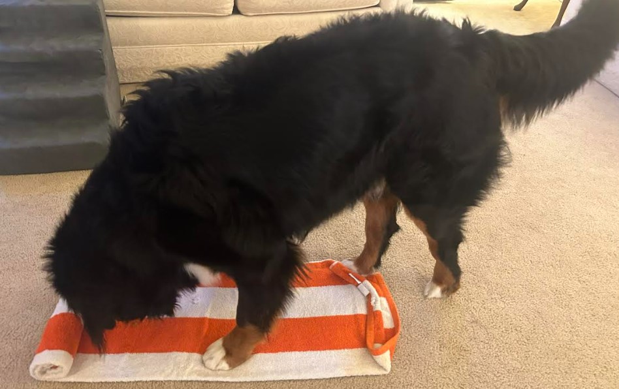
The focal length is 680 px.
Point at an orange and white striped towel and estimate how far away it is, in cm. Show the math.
Position in the image: (205, 314)
Edge pixels: (35, 356), (398, 320)
Span in the image = sqrt((398 - 35)**2 + (356 - 320)**2) = 365 px
True span ~ 74.0 cm
Depth = focal length * true span / span in the image = 680 * 74.0 / 365 = 137.9 cm
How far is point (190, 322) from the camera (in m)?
1.426
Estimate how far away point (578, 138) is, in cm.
210.7
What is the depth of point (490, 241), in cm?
168.1
